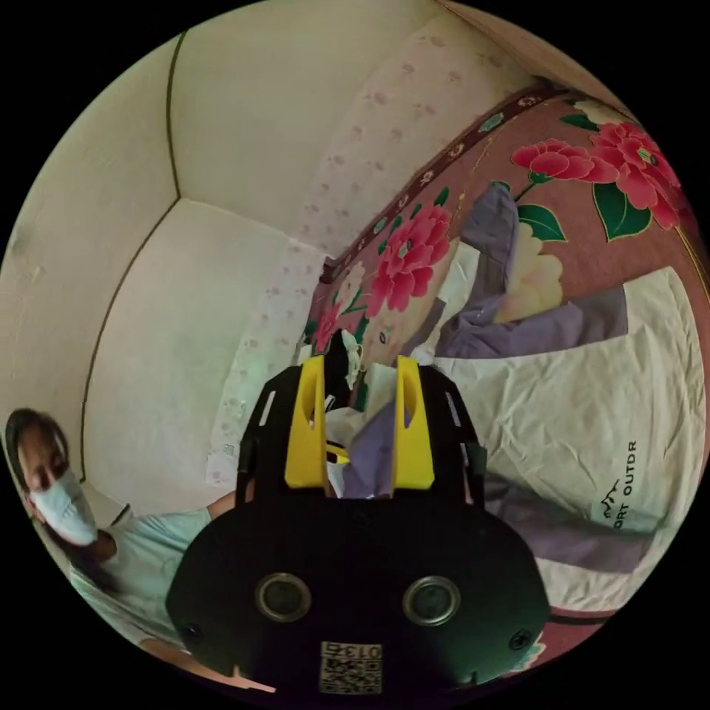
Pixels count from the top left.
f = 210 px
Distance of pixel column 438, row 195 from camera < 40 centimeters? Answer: No.
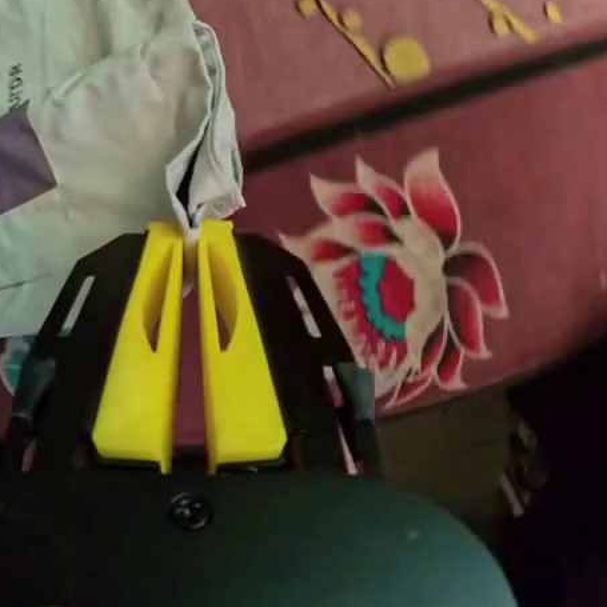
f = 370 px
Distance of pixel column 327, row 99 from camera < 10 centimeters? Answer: No.
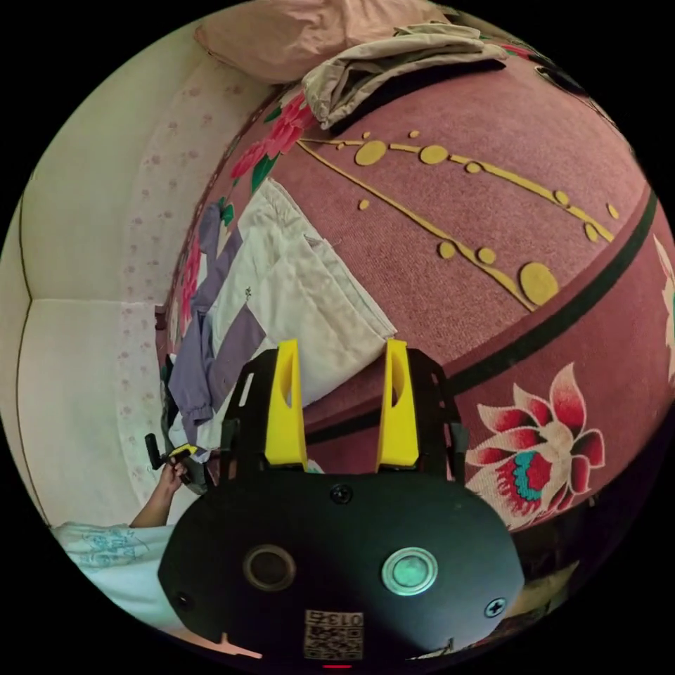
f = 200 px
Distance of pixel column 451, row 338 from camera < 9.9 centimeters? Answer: No.
